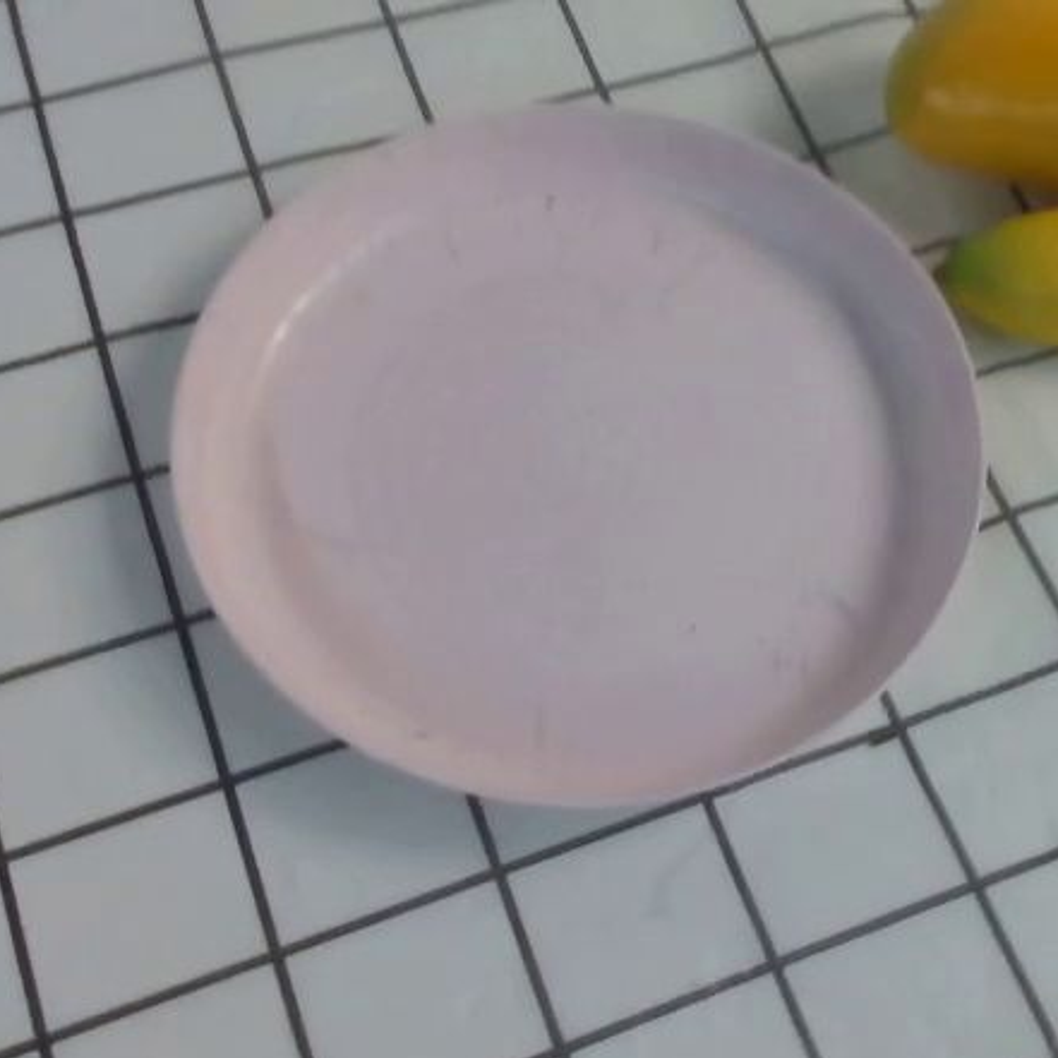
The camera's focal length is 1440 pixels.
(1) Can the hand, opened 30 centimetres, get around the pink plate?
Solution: yes
